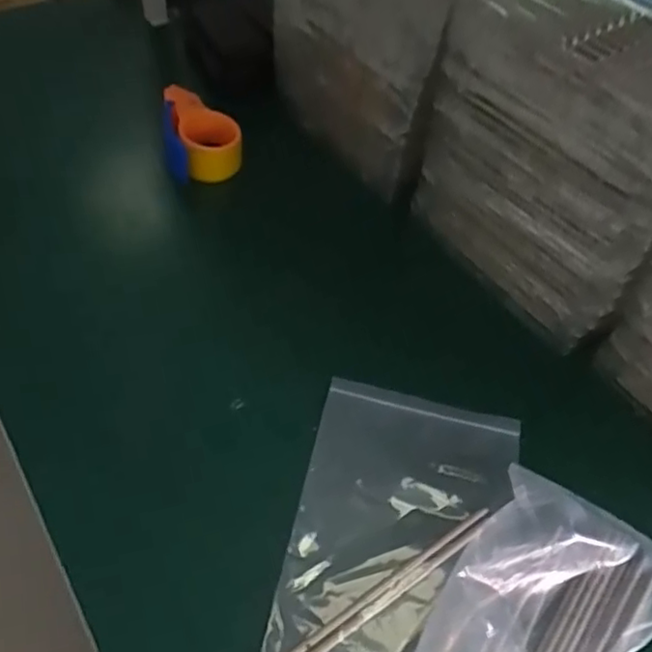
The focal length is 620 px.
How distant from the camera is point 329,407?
0.630 metres

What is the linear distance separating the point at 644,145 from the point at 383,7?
32.0 centimetres

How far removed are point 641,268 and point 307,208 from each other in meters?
0.516

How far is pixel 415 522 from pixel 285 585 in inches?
5.11

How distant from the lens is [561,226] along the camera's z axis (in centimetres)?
60.3

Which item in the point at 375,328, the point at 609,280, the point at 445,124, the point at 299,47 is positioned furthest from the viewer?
the point at 375,328

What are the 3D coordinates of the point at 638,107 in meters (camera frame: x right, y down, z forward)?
(0.252, -0.175, 0.499)

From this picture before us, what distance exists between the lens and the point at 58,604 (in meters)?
1.434

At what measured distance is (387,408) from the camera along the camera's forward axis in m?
0.638

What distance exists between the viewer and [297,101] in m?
0.811

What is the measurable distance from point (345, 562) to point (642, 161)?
1.372 feet

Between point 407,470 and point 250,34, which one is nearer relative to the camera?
point 407,470

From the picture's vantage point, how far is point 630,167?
517 millimetres

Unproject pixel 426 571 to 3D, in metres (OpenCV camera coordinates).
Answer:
(0.087, 0.213, 0.536)

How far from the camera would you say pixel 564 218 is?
1.944ft

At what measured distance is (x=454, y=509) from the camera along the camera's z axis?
0.568 meters

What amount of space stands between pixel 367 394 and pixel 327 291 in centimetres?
46.2

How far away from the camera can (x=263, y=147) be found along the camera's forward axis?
856 mm

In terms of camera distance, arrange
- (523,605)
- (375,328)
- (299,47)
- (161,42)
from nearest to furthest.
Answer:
(523,605)
(299,47)
(161,42)
(375,328)

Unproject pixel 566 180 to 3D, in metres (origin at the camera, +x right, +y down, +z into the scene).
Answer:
(0.221, -0.134, 0.569)

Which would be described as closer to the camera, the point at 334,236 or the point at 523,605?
the point at 523,605

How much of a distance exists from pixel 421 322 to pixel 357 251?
0.186 metres

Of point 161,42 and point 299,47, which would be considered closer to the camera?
point 299,47
